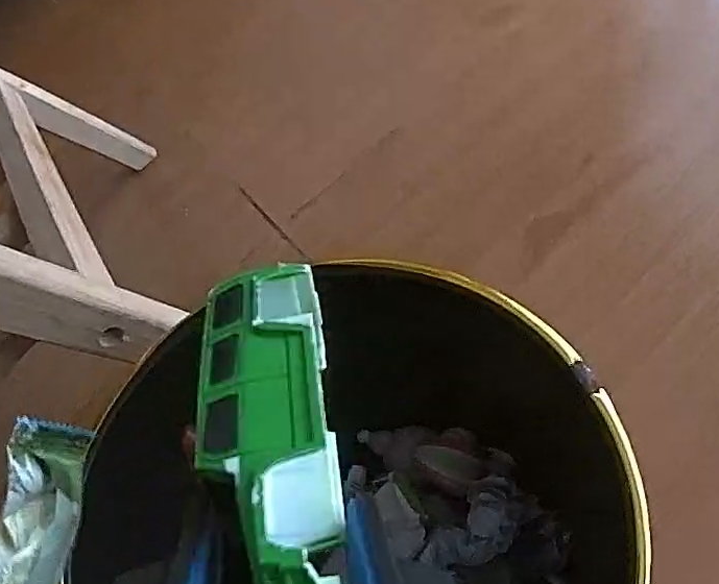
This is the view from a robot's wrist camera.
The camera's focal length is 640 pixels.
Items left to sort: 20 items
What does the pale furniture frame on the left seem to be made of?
It seems to be made of light, unfinished wood.
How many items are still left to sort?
There are 20 items left to sort.
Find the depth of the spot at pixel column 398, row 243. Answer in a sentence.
I'd estimate 591mm.
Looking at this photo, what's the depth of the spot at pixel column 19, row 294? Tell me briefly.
316mm, roughly.
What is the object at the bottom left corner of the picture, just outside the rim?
A crinkled, shiny plastic wrapper or packet
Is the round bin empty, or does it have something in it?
It is partly filled, with crumpled rubbish at the bottom.
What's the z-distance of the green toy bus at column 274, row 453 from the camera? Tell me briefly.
Roughly 106mm from the viewpoint.
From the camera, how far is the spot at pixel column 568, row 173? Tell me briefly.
About 572mm.
